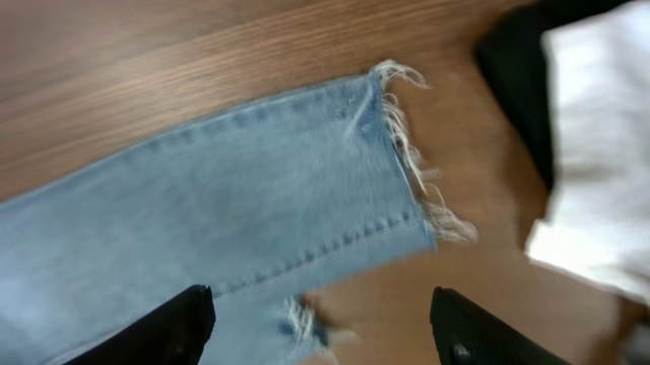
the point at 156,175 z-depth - 25.3 cm
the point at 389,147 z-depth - 21.1 cm
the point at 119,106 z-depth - 23.8 cm
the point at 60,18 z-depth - 22.3 cm
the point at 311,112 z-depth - 21.3 cm
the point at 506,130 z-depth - 19.5 cm
